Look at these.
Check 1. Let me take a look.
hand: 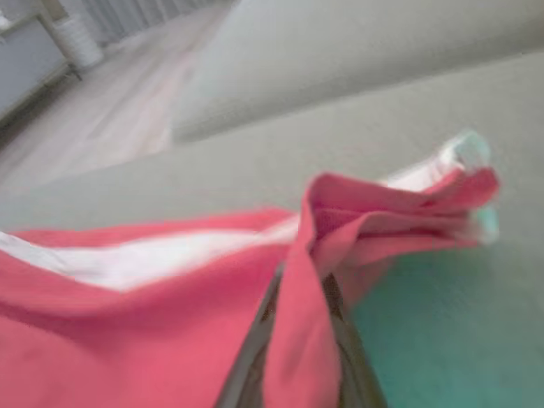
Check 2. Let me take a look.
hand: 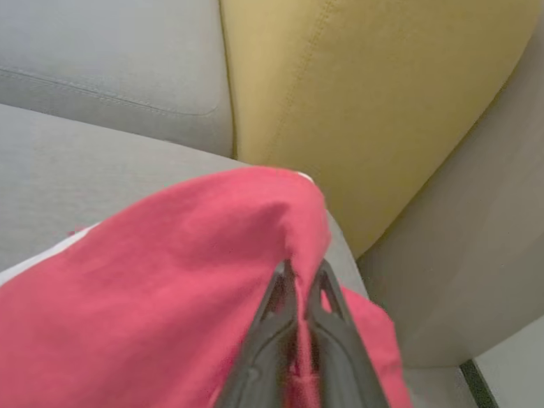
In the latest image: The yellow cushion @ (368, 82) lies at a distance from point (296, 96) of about 9 centimetres.
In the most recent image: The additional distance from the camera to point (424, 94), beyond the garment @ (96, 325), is 34 centimetres.
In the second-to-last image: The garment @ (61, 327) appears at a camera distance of 16 centimetres.
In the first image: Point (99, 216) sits 28 centimetres from the camera.
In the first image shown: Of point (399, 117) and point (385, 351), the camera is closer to point (385, 351).
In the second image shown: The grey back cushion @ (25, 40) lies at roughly 45 centimetres from the camera.
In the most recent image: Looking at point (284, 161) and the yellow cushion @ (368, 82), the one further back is point (284, 161).
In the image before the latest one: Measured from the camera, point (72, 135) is 187 centimetres away.
